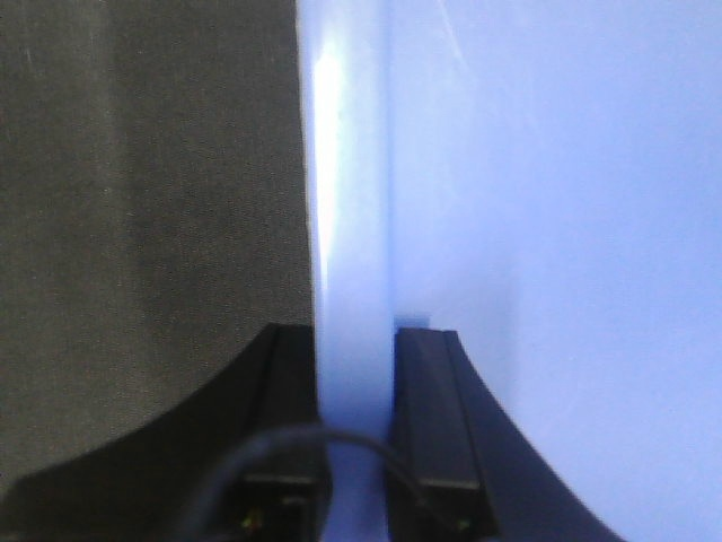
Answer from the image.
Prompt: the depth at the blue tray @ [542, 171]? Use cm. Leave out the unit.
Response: 13.9

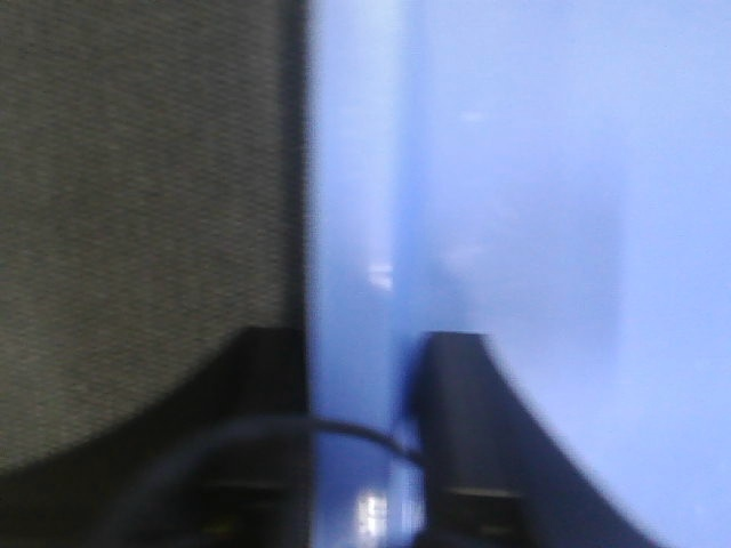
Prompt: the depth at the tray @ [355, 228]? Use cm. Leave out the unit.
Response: 9.9

